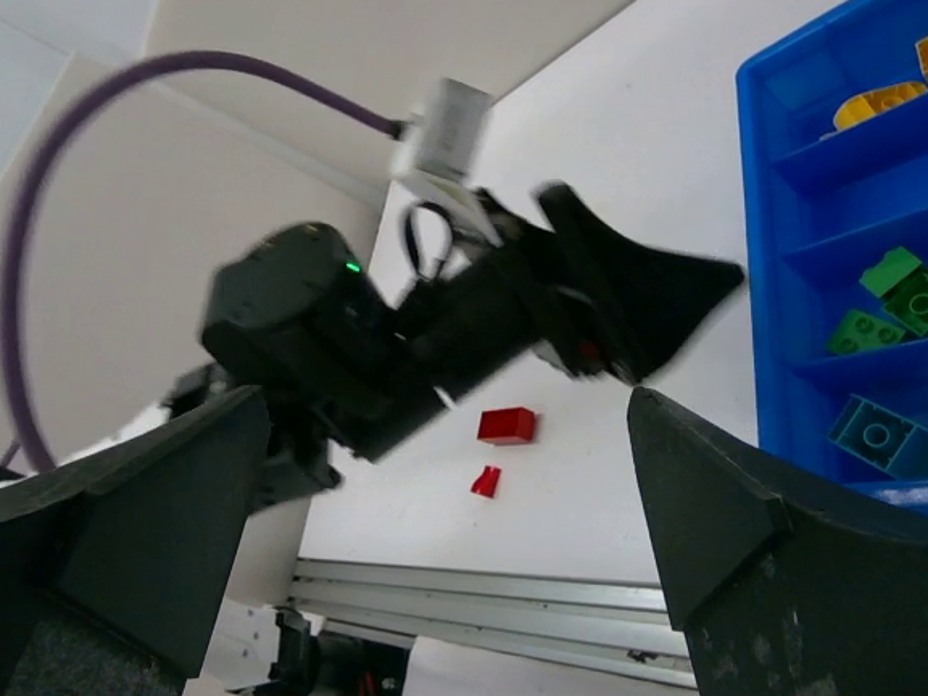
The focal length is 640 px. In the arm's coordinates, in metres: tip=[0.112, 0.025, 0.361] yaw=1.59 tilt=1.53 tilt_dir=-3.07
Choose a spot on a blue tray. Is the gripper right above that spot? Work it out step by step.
Blue tray: at (872, 189)
Spot straight below the gripper: right of the image
Offset right in the image ≈ 0.048 m, ignoring height (the point only appears left of the landing spot because of the viewpoint)
Offset up in the image ≈ 0.274 m
Image right, in the arm's axes = (cos(yaw), sin(yaw)) = (cos(1.59), sin(1.59)) = (-0.019, 1.000)
Image up, in the arm's axes = (-sin(yaw), cos(yaw)) = (-1.000, -0.019)
Move = offset right × image right + offset up × image up = 0.048 × (-0.019, 1.000) + 0.274 × (-1.000, -0.019) = (-0.275, 0.043) m
Target = tip + move = (0.112, 0.025) + (-0.275, 0.043) = (-0.163, 0.068) m
Distance to move = √((-0.275)² + 0.043²) = 0.278 m
Lined up (within 0.02 m)? 0.278 ≥ 0.02, so no
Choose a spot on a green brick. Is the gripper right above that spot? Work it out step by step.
Green brick: at (862, 331)
Spot straight below the gripper: right of the image
Offset right in the image ≈ 0.009 m, ignoring height (the point only appears left of the landing spot because of the viewpoint)
Offset up in the image ≈ 0.161 m
Image right, in the arm's axes = (cos(yaw), sin(yaw)) = (cos(1.59), sin(1.59)) = (-0.019, 1.000)
Image up, in the arm's axes = (-sin(yaw), cos(yaw)) = (-1.000, -0.019)
Move = offset right × image right + offset up × image up = 0.009 × (-0.019, 1.000) + 0.161 × (-1.000, -0.019) = (-0.161, 0.006) m
Target = tip + move = (0.112, 0.025) + (-0.161, 0.006) = (-0.049, 0.031) m
Distance to move = √((-0.161)² + 0.006²) = 0.161 m
Lined up (within 0.02 m)? 0.161 ≥ 0.02, so no
